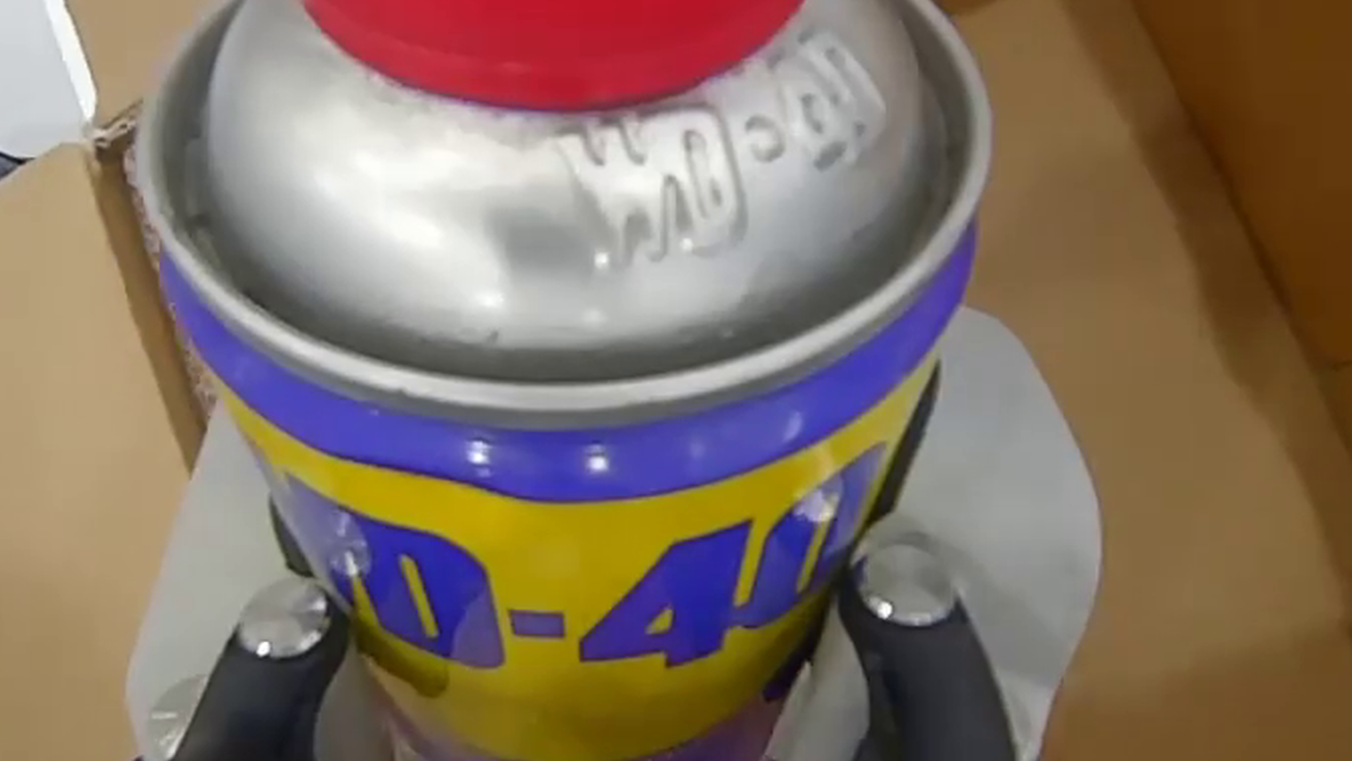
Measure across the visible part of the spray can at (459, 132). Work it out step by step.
Actual size ≈ 6.4 cm
Edges: (151, 100), (984, 188)
Size in the image = √((984 − 151)² + (188 − 100)²) = 838 px
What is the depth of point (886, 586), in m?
0.085
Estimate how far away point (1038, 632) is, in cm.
8.8
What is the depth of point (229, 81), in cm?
7.2
